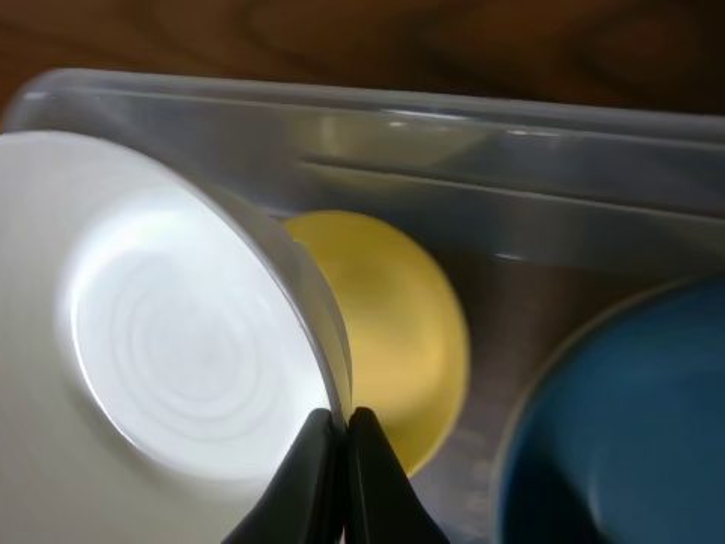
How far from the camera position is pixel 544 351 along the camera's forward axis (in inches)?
9.21

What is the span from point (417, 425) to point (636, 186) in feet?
0.50

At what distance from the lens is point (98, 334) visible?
14.3cm

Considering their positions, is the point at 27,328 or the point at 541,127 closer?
the point at 27,328

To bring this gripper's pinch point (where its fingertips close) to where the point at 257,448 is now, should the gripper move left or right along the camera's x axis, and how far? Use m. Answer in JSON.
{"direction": "left", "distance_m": 0.025}

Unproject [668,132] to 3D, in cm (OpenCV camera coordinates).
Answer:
(14.4, -6.6, 23.7)

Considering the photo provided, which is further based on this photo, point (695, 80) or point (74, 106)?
point (695, 80)

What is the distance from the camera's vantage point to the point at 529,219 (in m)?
0.25

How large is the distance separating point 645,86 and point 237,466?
0.813ft

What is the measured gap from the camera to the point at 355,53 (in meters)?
0.28

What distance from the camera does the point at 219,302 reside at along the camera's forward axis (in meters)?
0.13

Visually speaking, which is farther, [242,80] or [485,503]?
[242,80]

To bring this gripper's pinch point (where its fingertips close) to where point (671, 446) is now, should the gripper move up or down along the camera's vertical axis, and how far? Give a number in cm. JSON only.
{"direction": "down", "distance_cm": 3.1}

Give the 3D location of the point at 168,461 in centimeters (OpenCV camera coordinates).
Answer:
(-6.0, 5.8, 14.7)

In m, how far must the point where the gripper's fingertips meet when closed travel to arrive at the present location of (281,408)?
0.04

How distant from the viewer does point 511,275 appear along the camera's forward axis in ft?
0.80

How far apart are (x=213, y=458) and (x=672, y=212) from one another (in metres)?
0.22

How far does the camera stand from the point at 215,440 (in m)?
0.14

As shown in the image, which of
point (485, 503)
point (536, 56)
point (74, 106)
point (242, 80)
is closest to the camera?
point (74, 106)

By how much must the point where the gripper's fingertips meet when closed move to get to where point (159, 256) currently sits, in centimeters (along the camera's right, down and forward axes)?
(-5.1, -3.9, 3.7)

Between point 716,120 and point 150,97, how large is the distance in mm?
246

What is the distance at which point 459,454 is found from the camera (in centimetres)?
23.6

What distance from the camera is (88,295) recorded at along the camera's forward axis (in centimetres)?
14.0

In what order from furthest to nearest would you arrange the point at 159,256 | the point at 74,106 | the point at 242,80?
the point at 242,80, the point at 74,106, the point at 159,256

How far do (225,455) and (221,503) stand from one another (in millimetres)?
14

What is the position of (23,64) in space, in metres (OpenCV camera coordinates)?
(-0.251, -0.154, 0.346)

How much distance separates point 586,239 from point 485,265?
0.158 feet
